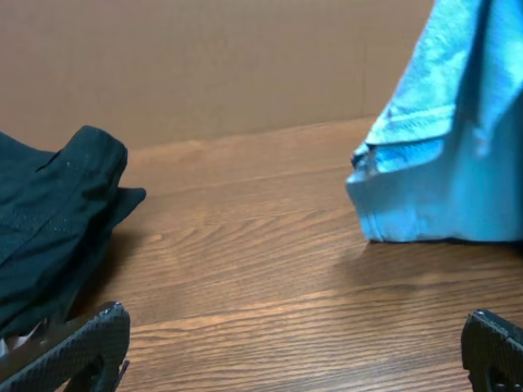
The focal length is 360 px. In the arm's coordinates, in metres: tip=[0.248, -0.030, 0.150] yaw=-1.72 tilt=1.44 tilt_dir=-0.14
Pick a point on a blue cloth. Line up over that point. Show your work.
Blue cloth: pixel (497, 157)
Where the gripper would land: below the picture
Gap right in the picture ≈ 0.158 m
Gap up in the picture ≈ 0.194 m
Picture right, in the arm's axes = (cos(yaw), sin(yaw)) = (cos(-1.72), sin(-1.72)) = (-0.149, -0.989)
Picture up, in the arm's axes = (-sin(yaw), cos(yaw)) = (0.989, -0.149)
Move = gap right × picture right + gap up × picture up = 0.158 × (-0.149, -0.989) + 0.194 × (0.989, -0.149) = (0.168, -0.185) m
New position = tip + move = (0.248, -0.030) + (0.168, -0.185) = (0.416, -0.215) m
Distance to move = √(0.168² + (-0.185)²) = 0.250 m
Already lined up (within 0.02 m)? 0.250 ≥ 0.02, so no
